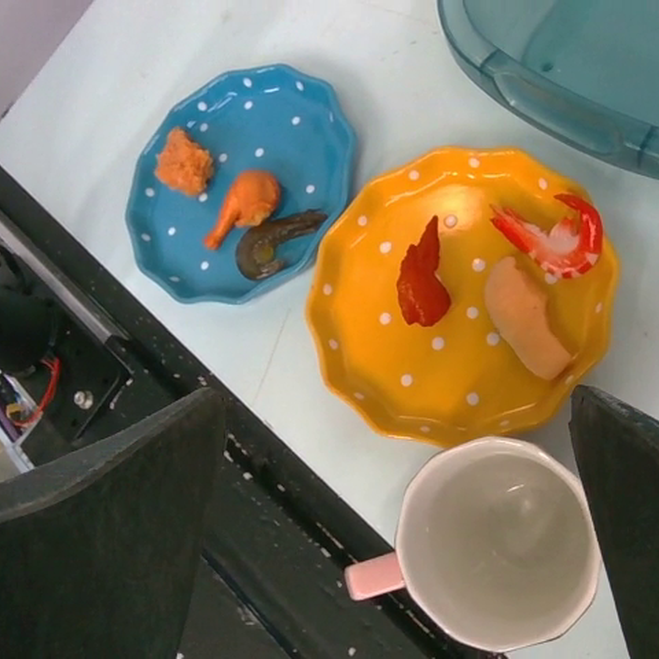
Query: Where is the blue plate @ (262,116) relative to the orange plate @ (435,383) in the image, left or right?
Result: left
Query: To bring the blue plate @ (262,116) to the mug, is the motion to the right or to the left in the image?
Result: right
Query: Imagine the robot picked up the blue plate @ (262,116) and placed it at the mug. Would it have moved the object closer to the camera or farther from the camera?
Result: closer
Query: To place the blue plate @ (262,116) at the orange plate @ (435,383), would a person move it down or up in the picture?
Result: down
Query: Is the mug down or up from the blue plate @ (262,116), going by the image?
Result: down
